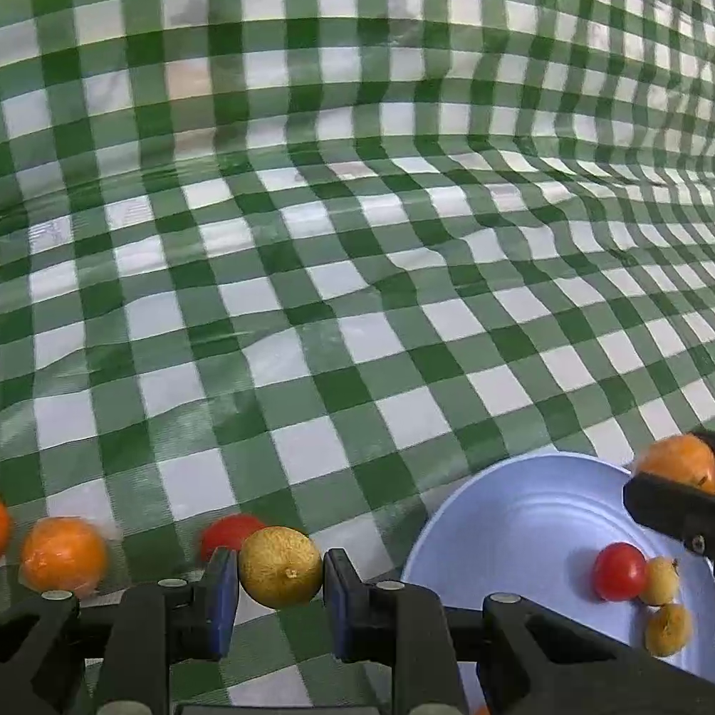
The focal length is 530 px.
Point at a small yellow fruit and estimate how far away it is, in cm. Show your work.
Pixel: (280, 562)
Edge pixels: (278, 526), (282, 607)
Size in pixels = sqrt((282 - 278)^2 + (607 - 526)^2) = 81 px
Real size: about 2.3 cm
Distance from the camera = focal length * real size / size in pixels = 530 * 2.3 / 81 = 15.0 cm
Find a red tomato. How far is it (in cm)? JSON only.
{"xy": [619, 566], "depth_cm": 22.2}
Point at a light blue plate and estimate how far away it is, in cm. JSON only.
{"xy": [525, 528], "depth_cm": 25.3}
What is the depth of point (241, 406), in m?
0.287
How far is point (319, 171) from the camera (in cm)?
40.0
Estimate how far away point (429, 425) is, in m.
0.287
